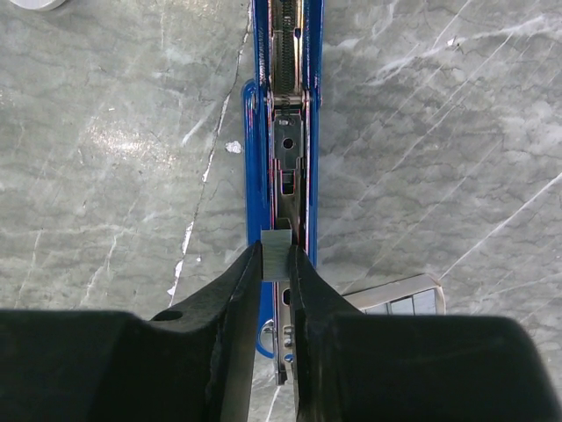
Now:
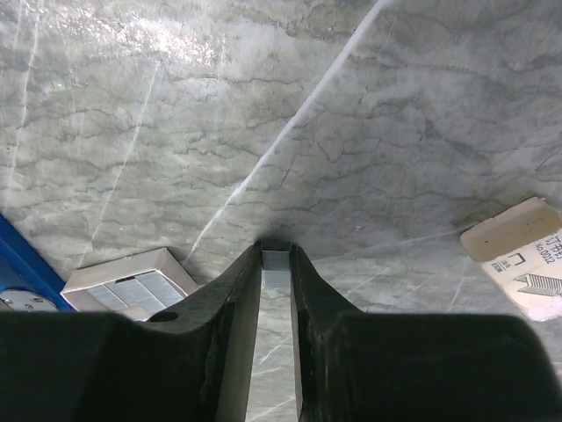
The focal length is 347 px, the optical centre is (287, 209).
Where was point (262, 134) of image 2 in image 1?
[533, 188]
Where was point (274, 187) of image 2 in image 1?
[522, 225]
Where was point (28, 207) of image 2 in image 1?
[343, 235]
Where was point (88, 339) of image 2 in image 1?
on the gripper
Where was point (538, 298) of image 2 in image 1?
out of view
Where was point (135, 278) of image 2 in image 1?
[411, 297]
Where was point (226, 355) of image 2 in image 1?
on the gripper
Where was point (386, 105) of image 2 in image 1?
out of view
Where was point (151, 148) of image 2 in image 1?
[464, 192]
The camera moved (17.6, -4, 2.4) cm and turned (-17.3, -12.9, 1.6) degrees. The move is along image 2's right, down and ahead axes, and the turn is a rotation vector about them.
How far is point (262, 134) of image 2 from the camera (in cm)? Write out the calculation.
In image 1: (533, 188)
Lens distortion: small
With the camera's turn undone = (533, 188) rotated by (17.3, 12.9, -1.6) degrees = (703, 47)
Disparity in x = 703 − 262 = 441 px
Pixels from centre = 703 − 287 = 416 px
Depth = (focal length × move right − pixels from centre × move ahead) / disparity = (347 × 17.6 − 416 × 2.4) / 441 = (6107.2 − 998.4) / 441 = 5108.8 / 441 = 11.6 cm
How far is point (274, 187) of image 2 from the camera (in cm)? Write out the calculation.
In image 1: (522, 225)
Lens distortion: small
With the camera's turn undone = (522, 225) rotated by (17.3, 12.9, -1.6) degrees = (672, 100)
Disparity in x = 672 − 274 = 398 px
Pixels from centre = 672 − 287 = 385 px
Depth = (focal length × move right − pixels from centre × move ahead) / disparity = (347 × 17.6 − 385 × 2.4) / 398 = (6107.2 − 924) / 398 = 5183.2 / 398 = 13.0 cm
